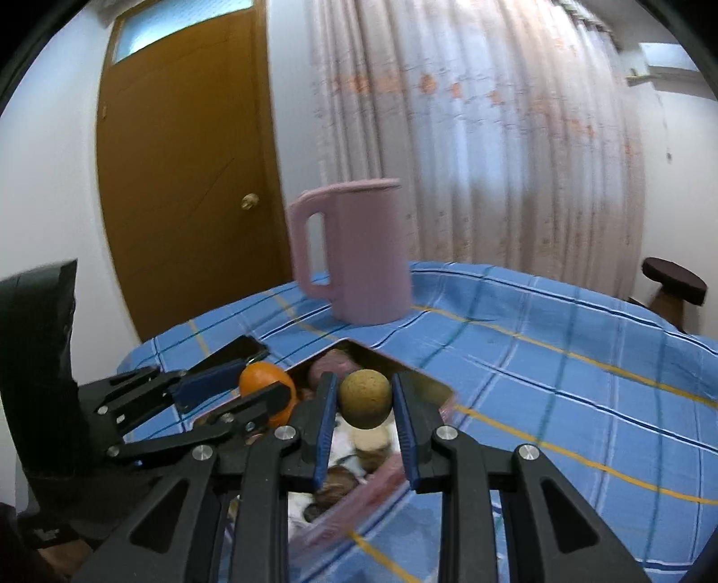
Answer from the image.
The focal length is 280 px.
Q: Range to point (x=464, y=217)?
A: Maybe 1.078 meters.
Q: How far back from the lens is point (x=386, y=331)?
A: Depth: 0.400 meters.
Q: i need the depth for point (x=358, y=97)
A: Approximately 0.764 meters.
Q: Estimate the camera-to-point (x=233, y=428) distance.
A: Somewhere near 0.104 meters.
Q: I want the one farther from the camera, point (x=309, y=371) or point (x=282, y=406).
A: Point (x=309, y=371), it's more distant.
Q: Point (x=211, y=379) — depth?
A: The camera is 0.152 meters from point (x=211, y=379).
